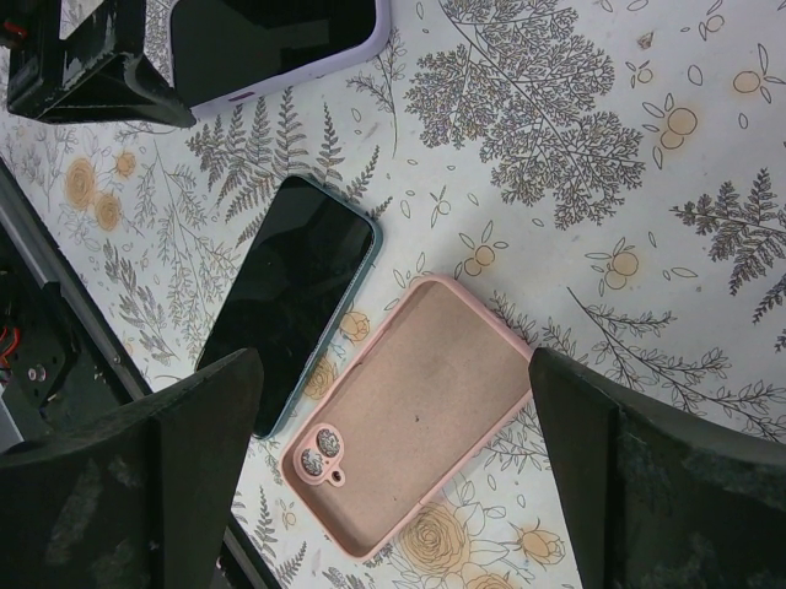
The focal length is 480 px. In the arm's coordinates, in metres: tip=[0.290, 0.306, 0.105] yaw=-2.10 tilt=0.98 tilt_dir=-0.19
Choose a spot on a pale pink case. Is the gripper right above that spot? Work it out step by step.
Pale pink case: pixel (440, 377)
Spot straight below the gripper: (477, 345)
Gap right in the image ≈ -0.020 m
Gap up in the image ≈ -0.016 m
Image right, in the arm's axes = (cos(yaw), sin(yaw)) = (cos(-2.10), sin(-2.10)) = (-0.505, -0.863)
Image up, in the arm's axes = (-sin(yaw), cos(yaw)) = (0.863, -0.505)
Move = gap right · image right + gap up · image up = -0.020 · (-0.505, -0.863) + (-0.016) · (0.863, -0.505) = (-0.004, 0.025) m
Goal = tip + move = (0.290, 0.306) + (-0.004, 0.025) = (0.286, 0.331) m
Distance to move = √((-0.004)² + 0.025²) = 0.025 m
Lined up (within 0.02 m)? 0.025 ≥ 0.02, so no
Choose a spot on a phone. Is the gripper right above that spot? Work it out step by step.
Phone: pixel (315, 246)
Spot straight below the gripper: (477, 345)
Gap right in the image ≈ -0.088 m
Gap up in the image ≈ 0.052 m
Image right, in the arm's axes = (cos(yaw), sin(yaw)) = (cos(-2.10), sin(-2.10)) = (-0.505, -0.863)
Image up, in the arm's axes = (-sin(yaw), cos(yaw)) = (0.863, -0.505)
Move = gap right · image right + gap up · image up = -0.088 · (-0.505, -0.863) + 0.052 · (0.863, -0.505) = (0.089, 0.050) m
Goal = tip + move = (0.290, 0.306) + (0.089, 0.050) = (0.379, 0.356) m
Distance to move = √(0.089² + 0.050²) = 0.102 m
Lined up (within 0.02 m)? 0.102 ≥ 0.02, so no
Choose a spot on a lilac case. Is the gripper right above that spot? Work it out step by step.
Lilac case: pixel (372, 46)
Spot straight below the gripper: (477, 345)
Gap right in the image ≈ -0.049 m
Gap up in the image ≈ 0.152 m
Image right, in the arm's axes = (cos(yaw), sin(yaw)) = (cos(-2.10), sin(-2.10)) = (-0.505, -0.863)
Image up, in the arm's axes = (-sin(yaw), cos(yaw)) = (0.863, -0.505)
Move = gap right · image right + gap up · image up = -0.049 · (-0.505, -0.863) + 0.152 · (0.863, -0.505) = (0.156, -0.034) m
Goal = tip + move = (0.290, 0.306) + (0.156, -0.034) = (0.446, 0.272) m
Distance to move = √(0.156² + (-0.034)²) = 0.160 m
Lined up (within 0.02 m)? 0.160 ≥ 0.02, so no
